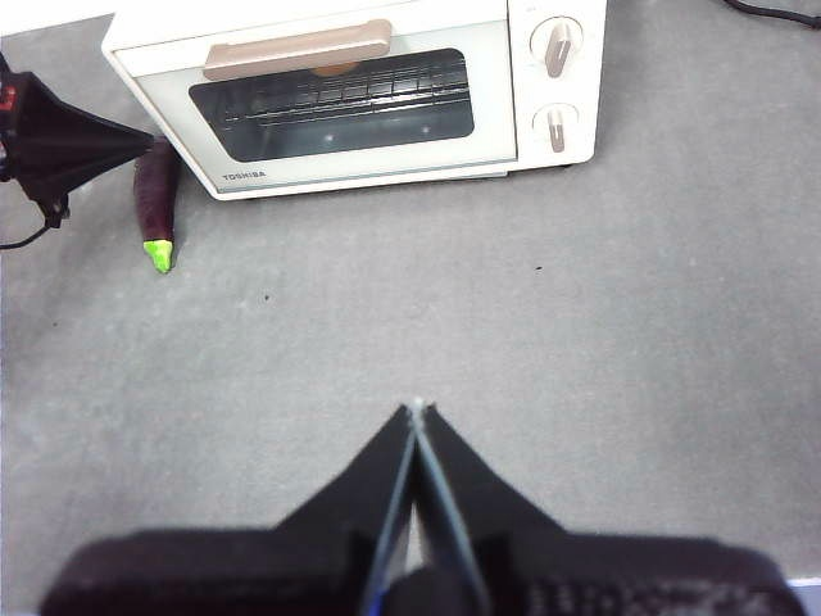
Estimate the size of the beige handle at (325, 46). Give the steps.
Actual size ≈ 13.0 cm
Edge pixels: (206, 65), (391, 36)
Apparent size = √((391 − 206)² + (65 − 36)²) = 187 px
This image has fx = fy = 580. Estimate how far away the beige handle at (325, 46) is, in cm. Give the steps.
Depth = focal length × actual size ÷ apparent size = 580 × 13.0 ÷ 187 = 40.3 cm
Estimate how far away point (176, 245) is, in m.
0.577
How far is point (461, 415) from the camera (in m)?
0.445
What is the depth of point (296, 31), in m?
0.401
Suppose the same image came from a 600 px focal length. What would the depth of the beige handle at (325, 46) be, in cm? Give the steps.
Depth = focal length × actual size ÷ apparent size = 600 × 13.0 ÷ 187 = 41.7 cm
